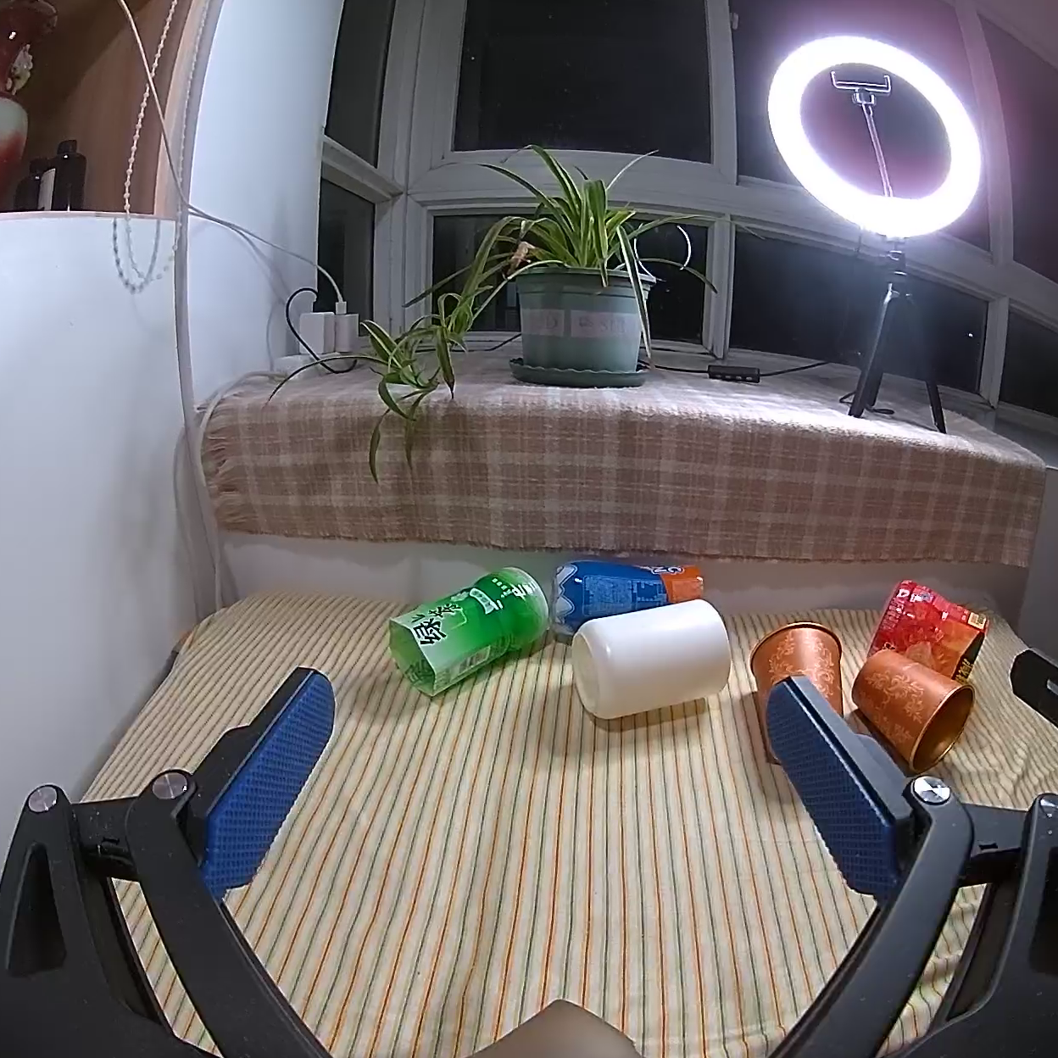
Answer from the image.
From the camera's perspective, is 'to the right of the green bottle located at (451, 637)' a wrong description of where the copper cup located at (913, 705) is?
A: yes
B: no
B
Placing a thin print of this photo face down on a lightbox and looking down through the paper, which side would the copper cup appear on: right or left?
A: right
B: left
B
